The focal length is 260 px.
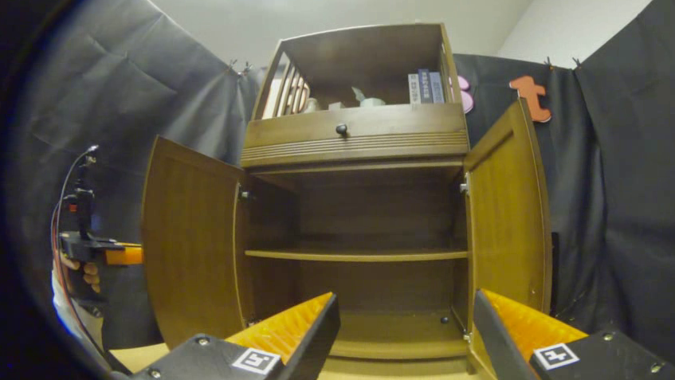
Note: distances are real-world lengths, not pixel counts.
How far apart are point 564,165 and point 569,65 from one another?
2.757 feet

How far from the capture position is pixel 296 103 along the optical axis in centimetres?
95.9

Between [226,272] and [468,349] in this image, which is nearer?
[468,349]

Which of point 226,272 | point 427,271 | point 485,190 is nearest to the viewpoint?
point 485,190

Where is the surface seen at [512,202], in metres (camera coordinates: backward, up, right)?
(-0.254, -0.018, 0.208)

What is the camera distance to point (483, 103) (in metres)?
0.881

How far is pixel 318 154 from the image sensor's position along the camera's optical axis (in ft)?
1.777

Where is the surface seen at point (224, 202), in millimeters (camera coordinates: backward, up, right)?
(-553, -32, -266)

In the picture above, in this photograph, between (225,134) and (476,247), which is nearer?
(476,247)

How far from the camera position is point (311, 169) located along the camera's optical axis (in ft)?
1.843

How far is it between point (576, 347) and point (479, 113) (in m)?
1.057

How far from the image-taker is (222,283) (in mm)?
508

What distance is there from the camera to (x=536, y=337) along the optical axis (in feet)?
0.220

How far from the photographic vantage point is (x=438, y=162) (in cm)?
47.3

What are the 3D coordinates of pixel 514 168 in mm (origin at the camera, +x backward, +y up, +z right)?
(-244, 30, 204)

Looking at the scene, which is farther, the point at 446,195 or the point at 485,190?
the point at 446,195

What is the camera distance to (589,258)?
59.5 centimetres

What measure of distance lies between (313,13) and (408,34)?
1.638m

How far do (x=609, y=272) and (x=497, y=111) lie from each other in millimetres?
931

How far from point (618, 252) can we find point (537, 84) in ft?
3.073

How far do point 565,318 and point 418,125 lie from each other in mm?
1078

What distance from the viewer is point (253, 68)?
3.827 ft

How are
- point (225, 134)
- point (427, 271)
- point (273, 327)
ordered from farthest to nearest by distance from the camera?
point (225, 134), point (427, 271), point (273, 327)
